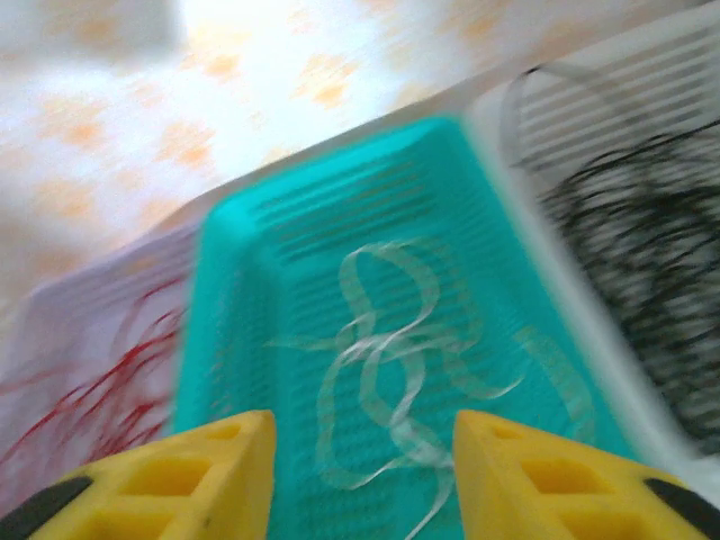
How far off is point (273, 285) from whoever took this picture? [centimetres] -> 46.4 cm, roughly.
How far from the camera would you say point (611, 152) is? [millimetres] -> Depth: 417 mm.
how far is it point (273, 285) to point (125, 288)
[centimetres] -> approx 19.7 cm
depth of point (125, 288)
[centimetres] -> I'd say 52.0 cm.
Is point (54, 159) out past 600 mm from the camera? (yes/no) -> No
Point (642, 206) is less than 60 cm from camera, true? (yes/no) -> Yes
